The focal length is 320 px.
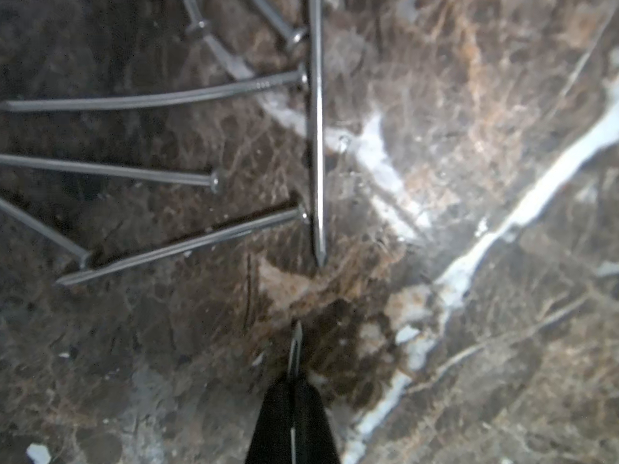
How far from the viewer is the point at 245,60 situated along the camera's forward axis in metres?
0.071

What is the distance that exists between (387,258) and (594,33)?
63 millimetres

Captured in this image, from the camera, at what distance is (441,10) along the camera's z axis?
0.222ft

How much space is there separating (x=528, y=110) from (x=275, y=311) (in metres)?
0.077

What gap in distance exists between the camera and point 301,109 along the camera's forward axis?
74 millimetres

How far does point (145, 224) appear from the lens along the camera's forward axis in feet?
0.272

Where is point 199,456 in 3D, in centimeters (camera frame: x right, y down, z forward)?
(-3.7, 6.9, 10.7)

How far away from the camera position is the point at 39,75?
0.236 ft

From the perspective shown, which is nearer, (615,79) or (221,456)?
(615,79)

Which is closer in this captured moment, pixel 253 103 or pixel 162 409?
pixel 253 103

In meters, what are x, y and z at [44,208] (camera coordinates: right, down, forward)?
(-0.070, -0.006, 0.082)

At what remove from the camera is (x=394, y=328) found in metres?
0.091

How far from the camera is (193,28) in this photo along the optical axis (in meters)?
0.066

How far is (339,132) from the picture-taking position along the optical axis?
0.247ft

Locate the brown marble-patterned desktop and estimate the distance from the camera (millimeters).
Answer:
[541,288], 87 millimeters

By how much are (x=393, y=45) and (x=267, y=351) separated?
81mm
